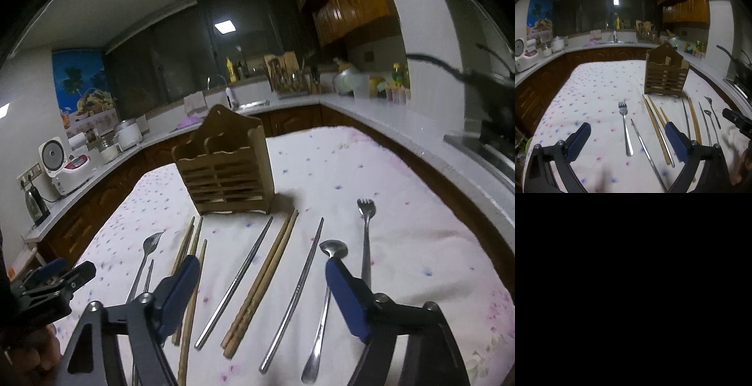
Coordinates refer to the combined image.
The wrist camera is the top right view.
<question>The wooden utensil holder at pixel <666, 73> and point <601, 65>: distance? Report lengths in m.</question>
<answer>0.422</answer>
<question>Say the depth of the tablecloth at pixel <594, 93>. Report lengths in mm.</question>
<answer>322</answer>
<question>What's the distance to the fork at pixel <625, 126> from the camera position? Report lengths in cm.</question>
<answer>22.6</answer>
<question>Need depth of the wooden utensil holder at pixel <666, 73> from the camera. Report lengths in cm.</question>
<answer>28.9</answer>
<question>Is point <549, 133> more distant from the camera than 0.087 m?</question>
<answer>yes</answer>
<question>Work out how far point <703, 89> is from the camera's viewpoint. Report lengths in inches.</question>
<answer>15.9</answer>
